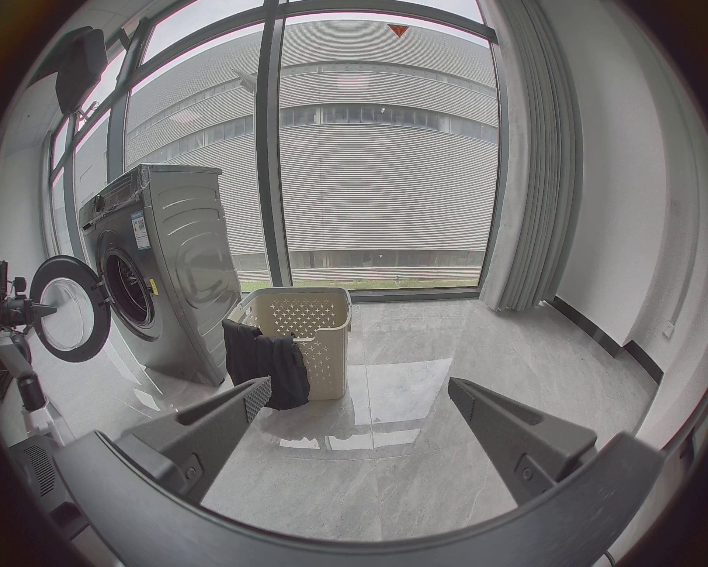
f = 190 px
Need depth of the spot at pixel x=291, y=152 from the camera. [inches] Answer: About 37.2 inches from the camera.
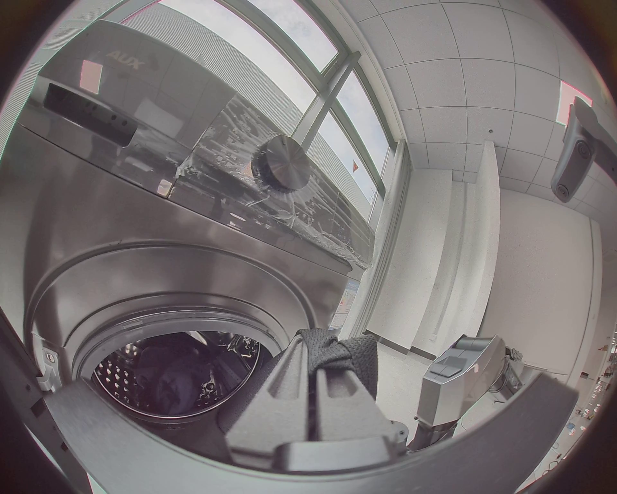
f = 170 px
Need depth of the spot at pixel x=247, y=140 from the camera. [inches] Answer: About 5.2 inches from the camera.
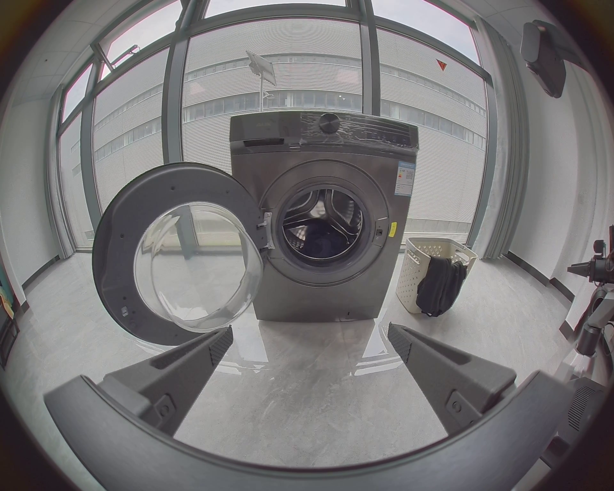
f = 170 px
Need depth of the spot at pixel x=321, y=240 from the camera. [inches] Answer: About 27.6 inches from the camera.
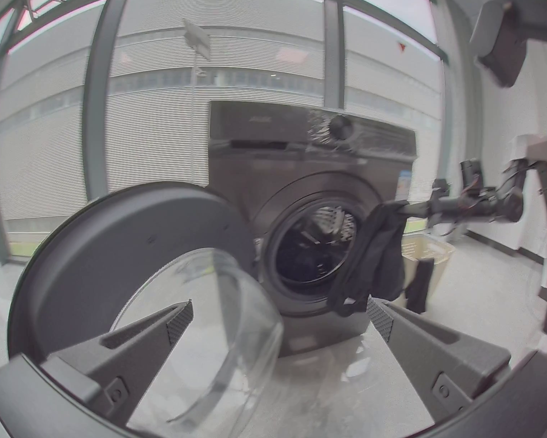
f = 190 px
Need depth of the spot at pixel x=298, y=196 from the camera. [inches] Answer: About 17.0 inches from the camera.
